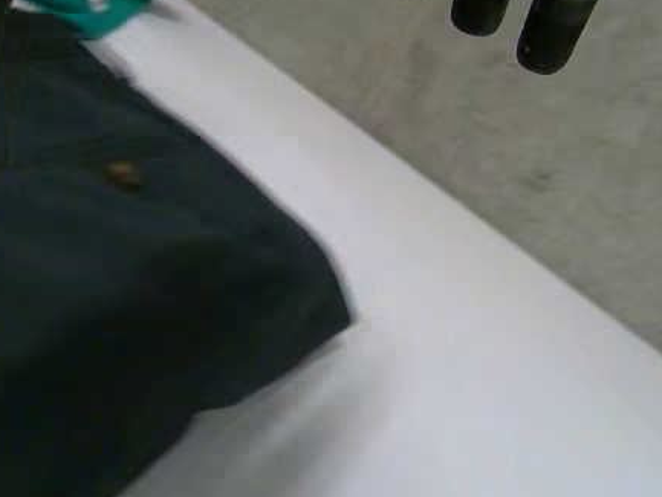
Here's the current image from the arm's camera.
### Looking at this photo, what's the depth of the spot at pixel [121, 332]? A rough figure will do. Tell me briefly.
I'd say 8in.

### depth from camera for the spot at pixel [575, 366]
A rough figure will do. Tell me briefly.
I'd estimate 20in.

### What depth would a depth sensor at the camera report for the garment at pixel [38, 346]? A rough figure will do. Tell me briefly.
Around 7in.

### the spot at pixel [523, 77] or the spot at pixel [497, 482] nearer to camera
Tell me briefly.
The spot at pixel [497, 482] is nearer the lens.

